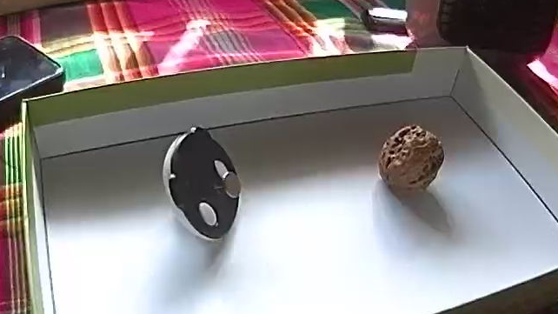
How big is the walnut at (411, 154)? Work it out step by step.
True size ≈ 2.9 cm
Edges: (411, 124), (411, 190)
Size in the image = 190 - 124 = 66 px
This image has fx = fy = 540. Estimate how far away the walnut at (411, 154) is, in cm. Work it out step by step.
Depth = focal length × true size / size in the image = 540 × 2.9 / 66 = 23.7 cm
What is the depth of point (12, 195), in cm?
23.4
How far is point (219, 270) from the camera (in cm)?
20.6
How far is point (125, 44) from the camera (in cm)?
32.5
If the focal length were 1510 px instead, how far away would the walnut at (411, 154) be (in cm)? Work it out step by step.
Depth = focal length × true size / size in the image = 1510 × 2.9 / 66 = 66.3 cm
